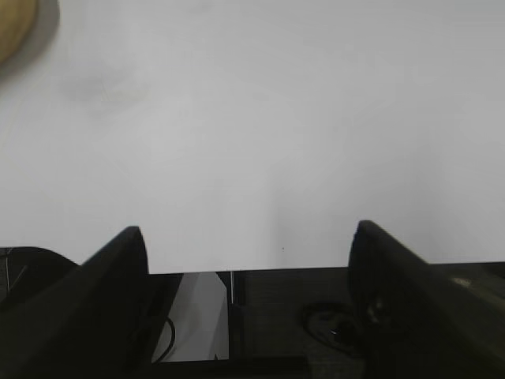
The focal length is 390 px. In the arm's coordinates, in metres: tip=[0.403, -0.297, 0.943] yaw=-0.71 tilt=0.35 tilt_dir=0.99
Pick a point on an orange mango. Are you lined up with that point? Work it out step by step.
Orange mango: pixel (12, 31)
Spot straight below the gripper: (256, 191)
Gap right in the picture ≈ -0.152 m
Gap up in the picture ≈ 0.104 m
Picture right, in the arm's axes = (cos(yaw), sin(yaw)) = (cos(-0.71), sin(-0.71)) = (0.758, -0.652)
Picture up, in the arm's axes = (-sin(yaw), cos(yaw)) = (0.652, 0.758)
Move = gap right × picture right + gap up × picture up = -0.152 × (0.758, -0.652) + 0.104 × (0.652, 0.758) = (-0.047, 0.178) m
New position = tip + move = (0.403, -0.297) + (-0.047, 0.178) = (0.356, -0.119) m
Length of the move = √((-0.047)² + 0.178²) = 0.184 m
Lined up (within 0.02 m)? 0.184 ≥ 0.02, so no
